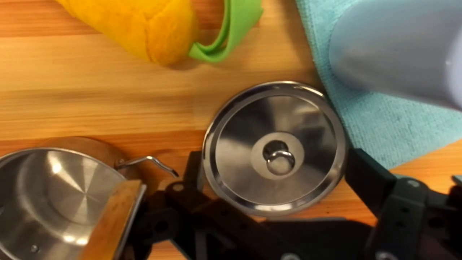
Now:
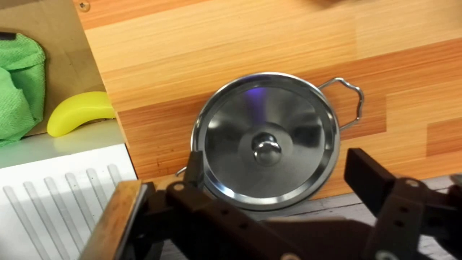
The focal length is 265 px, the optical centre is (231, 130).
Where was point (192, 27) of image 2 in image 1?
out of view
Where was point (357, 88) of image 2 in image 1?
hidden
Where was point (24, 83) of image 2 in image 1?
out of view
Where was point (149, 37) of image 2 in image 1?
out of view
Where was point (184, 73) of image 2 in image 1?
out of view
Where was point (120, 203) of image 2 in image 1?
on the gripper
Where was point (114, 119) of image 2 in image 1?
out of view
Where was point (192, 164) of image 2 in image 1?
on the gripper
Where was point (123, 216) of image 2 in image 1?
on the gripper
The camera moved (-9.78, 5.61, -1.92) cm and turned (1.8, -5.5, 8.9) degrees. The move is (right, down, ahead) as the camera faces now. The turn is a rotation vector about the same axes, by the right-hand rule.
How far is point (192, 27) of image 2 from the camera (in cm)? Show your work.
In image 1: out of view, so can't triangulate
Depth ≈ 18.2 cm
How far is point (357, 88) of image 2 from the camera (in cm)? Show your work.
In image 1: hidden, so can't triangulate
Depth ≈ 19.6 cm
